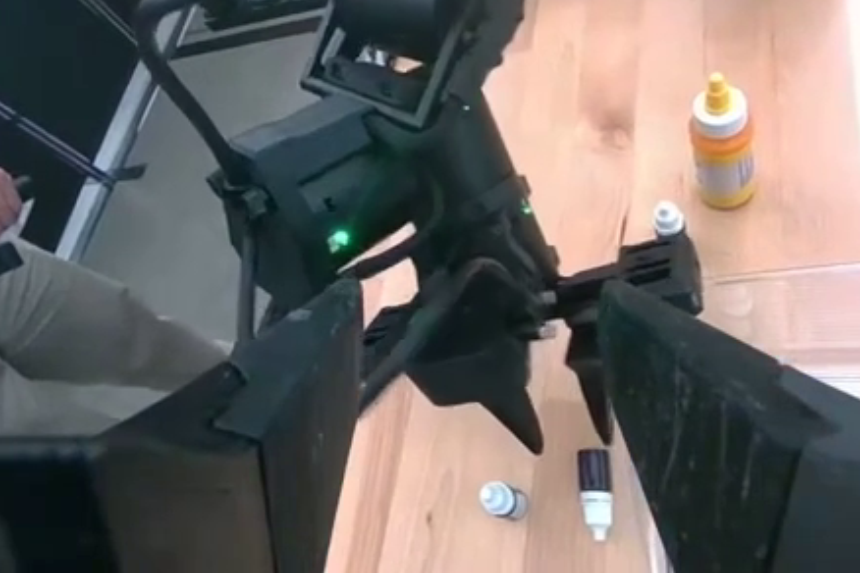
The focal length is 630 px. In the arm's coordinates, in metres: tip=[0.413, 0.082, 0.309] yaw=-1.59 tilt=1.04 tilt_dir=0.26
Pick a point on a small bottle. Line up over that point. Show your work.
Small bottle: pixel (721, 130)
Going straight down, the gripper lands at: (682, 553)
Offset right in the picture ≈ 0.075 m
Offset up in the picture ≈ 0.195 m
Picture right, in the arm's axes = (cos(yaw), sin(yaw)) = (cos(-1.59), sin(-1.59)) = (-0.019, -1.000)
Picture up, in the arm's axes = (-sin(yaw), cos(yaw)) = (1.000, -0.019)
Move = offset right · picture right + offset up · picture up = 0.075 · (-0.019, -1.000) + 0.195 · (1.000, -0.019) = (0.194, -0.079) m
Goal = tip + move = (0.413, 0.082) + (0.194, -0.079) = (0.607, 0.003) m
Length of the move = √(0.194² + (-0.079)²) = 0.209 m
Lined up before the move (within 0.02 m)? 0.209 ≥ 0.02, so no
